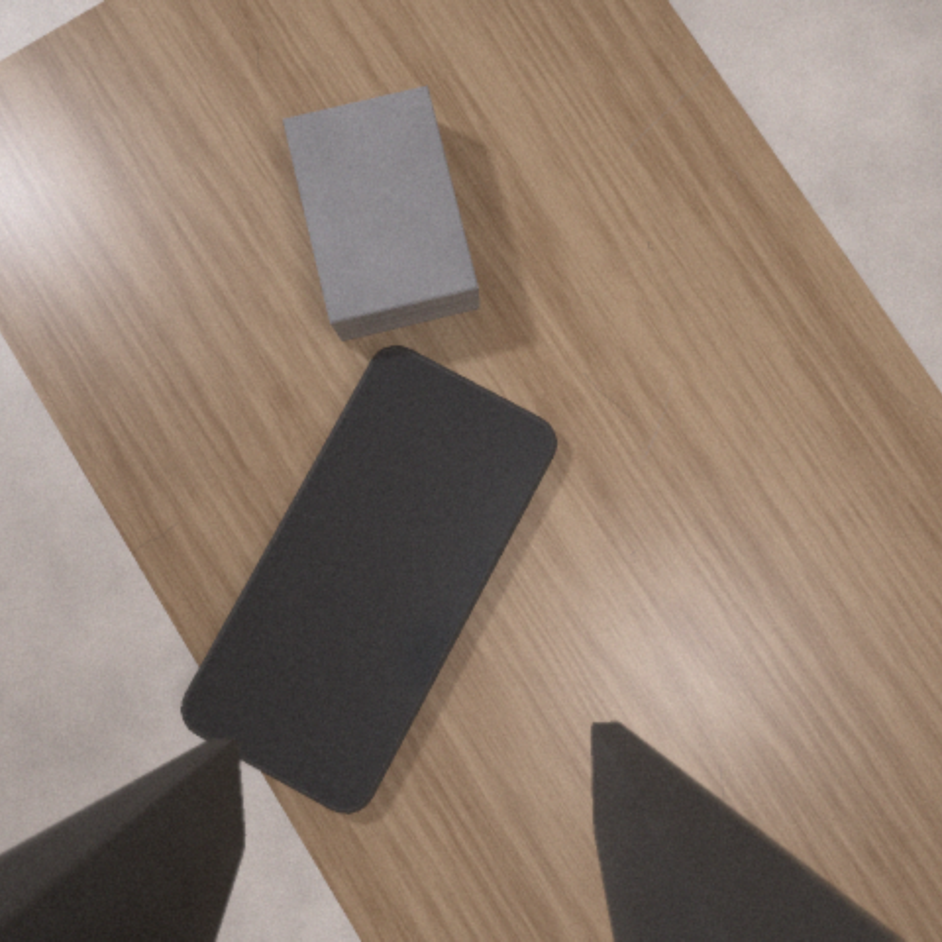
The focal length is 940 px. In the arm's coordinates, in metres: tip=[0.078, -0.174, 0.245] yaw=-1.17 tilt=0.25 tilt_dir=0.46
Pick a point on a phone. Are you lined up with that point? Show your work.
Phone: at (369, 577)
Where the gripper would land: (466, 655)
Gap right in the image ≈ -0.032 m
Gap up in the image ≈ 0.028 m
Image right, in the arm's axes = (cos(yaw), sin(yaw)) = (cos(-1.17), sin(-1.17)) = (0.390, -0.921)
Image up, in the arm's axes = (-sin(yaw), cos(yaw)) = (0.921, 0.390)
Move = gap right · image right + gap up · image up = -0.032 · (0.390, -0.921) + 0.028 · (0.921, 0.390) = (0.013, 0.040) m
Goal = tip + move = (0.078, -0.174) + (0.013, 0.040) = (0.091, -0.134) m
Distance to move = √(0.013² + 0.040²) = 0.042 m
Lined up (within 0.02 m)? 0.042 ≥ 0.02, so no
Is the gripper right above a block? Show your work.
Block: at (381, 214)
Where the gripper would land: (466, 655)
Gap right in the image ≈ -0.022 m
Gap up in the image ≈ 0.148 m
Image right, in the arm's axes = (cos(yaw), sin(yaw)) = (cos(-1.17), sin(-1.17)) = (0.390, -0.921)
Image up, in the arm's axes = (-sin(yaw), cos(yaw)) = (0.921, 0.390)
Move = gap right · image right + gap up · image up = -0.022 · (0.390, -0.921) + 0.148 · (0.921, 0.390) = (0.128, 0.078) m
Goal = tip + move = (0.078, -0.174) + (0.128, 0.078) = (0.206, -0.096) m
Distance to move = √(0.128² + 0.078²) = 0.150 m
Lined up (within 0.02 m)? 0.150 ≥ 0.02, so no
